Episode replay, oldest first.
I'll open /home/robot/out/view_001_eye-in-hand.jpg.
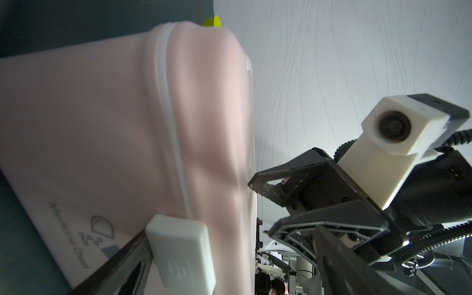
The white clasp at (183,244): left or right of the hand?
Left
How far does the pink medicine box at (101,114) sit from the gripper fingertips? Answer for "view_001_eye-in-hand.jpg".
3.5 in
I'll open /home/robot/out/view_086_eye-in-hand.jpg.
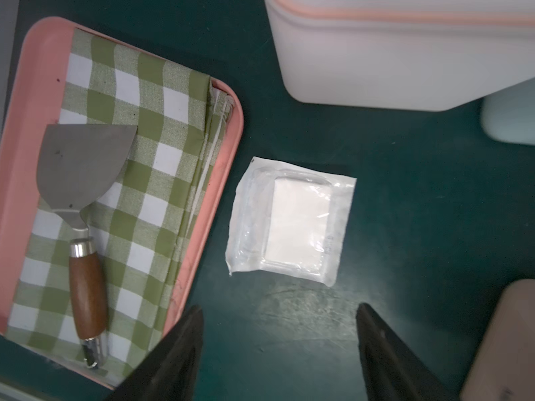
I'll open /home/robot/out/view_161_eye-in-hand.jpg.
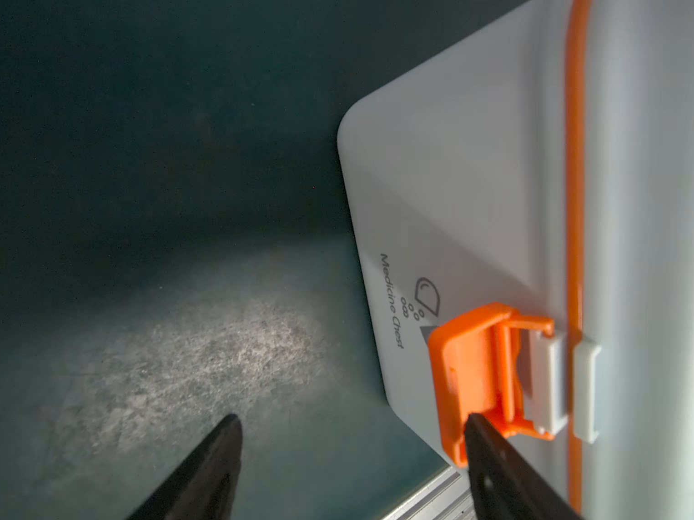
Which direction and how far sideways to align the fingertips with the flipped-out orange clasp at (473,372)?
Right by 1.6 in
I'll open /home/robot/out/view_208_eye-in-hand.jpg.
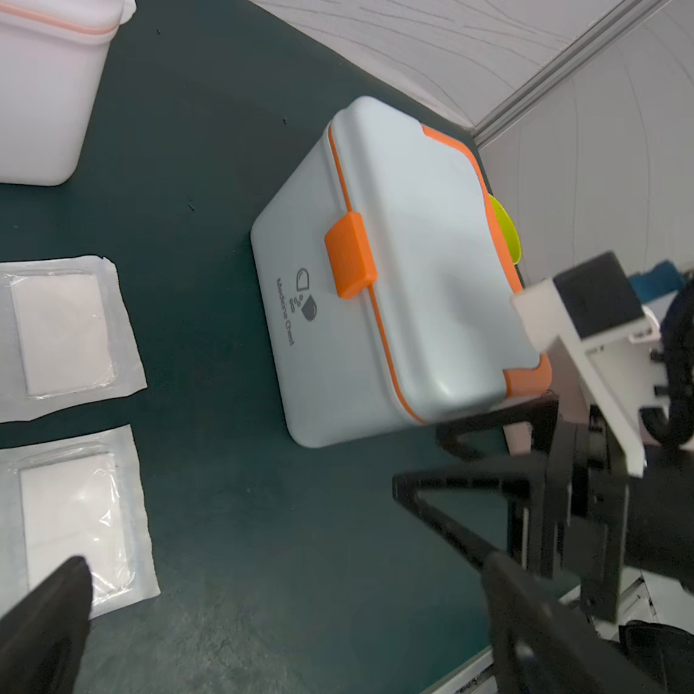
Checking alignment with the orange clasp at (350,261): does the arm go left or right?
Right
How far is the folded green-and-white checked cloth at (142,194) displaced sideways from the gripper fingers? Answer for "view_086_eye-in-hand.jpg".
Left by 5.1 in
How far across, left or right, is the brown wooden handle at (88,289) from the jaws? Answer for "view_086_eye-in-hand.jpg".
Left by 6.9 in
